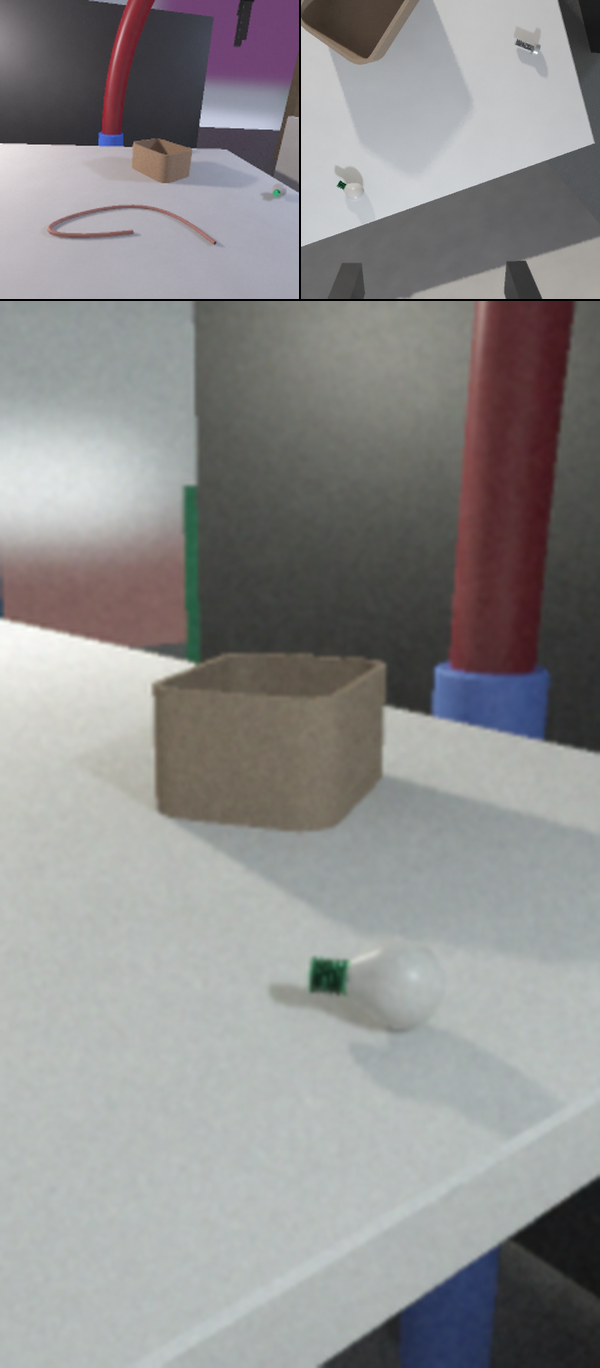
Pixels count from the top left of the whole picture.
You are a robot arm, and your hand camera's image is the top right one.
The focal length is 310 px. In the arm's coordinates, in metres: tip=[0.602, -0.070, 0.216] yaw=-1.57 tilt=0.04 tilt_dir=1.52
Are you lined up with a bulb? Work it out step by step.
Bulb: at (351, 190)
Where the gripper would land: (441, 116)
Error right in the picture ≈ -0.128 m
Error up in the picture ≈ -0.104 m
Picture right, in the arm's axes = (cos(yaw), sin(yaw)) = (cos(-1.57), sin(-1.57)) = (0.001, -1.000)
Picture up, in the arm's axes = (-sin(yaw), cos(yaw)) = (1.000, 0.001)
Move = error right × picture right + error up × picture up = -0.128 × (0.001, -1.000) + (-0.104) × (1.000, 0.001) = (-0.104, 0.128) m
Goal = tip + move = (0.602, -0.070) + (-0.104, 0.128) = (0.498, 0.058) m
Distance to move = √((-0.104)² + 0.128²) = 0.165 m
Lined up (within 0.02 m)? 0.165 ≥ 0.02, so no
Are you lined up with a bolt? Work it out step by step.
Bolt: at (528, 47)
Where the gripper would land: (441, 116)
Error right in the picture ≈ 0.110 m
Error up in the picture ≈ 0.091 m
Picture right, in the arm's axes = (cos(yaw), sin(yaw)) = (cos(-1.57), sin(-1.57)) = (0.001, -1.000)
Picture up, in the arm's axes = (-sin(yaw), cos(yaw)) = (1.000, 0.001)
Move = error right × picture right + error up × picture up = 0.110 × (0.001, -1.000) + 0.091 × (1.000, 0.001) = (0.091, -0.110) m
Goal = tip + move = (0.602, -0.070) + (0.091, -0.110) = (0.693, -0.180) m
Distance to move = √(0.091² + (-0.110)²) = 0.143 m
Lined up (within 0.02 m)? 0.143 ≥ 0.02, so no
